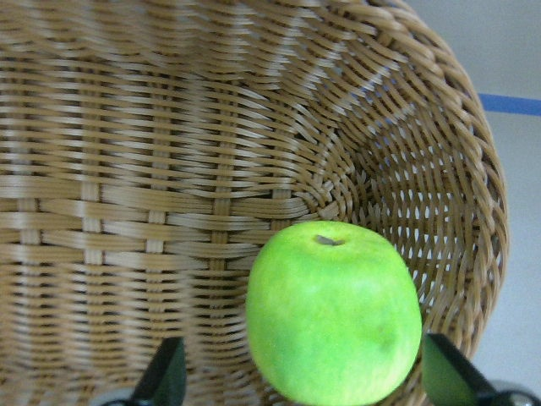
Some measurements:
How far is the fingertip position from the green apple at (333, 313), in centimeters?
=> 1.8cm.
